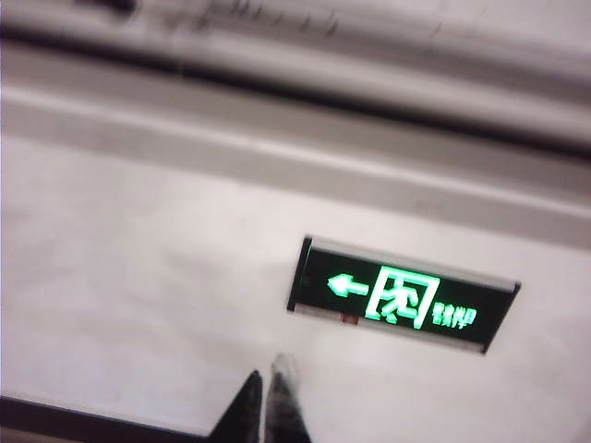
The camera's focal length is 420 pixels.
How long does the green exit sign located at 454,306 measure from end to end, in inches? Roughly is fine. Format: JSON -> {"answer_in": 12}
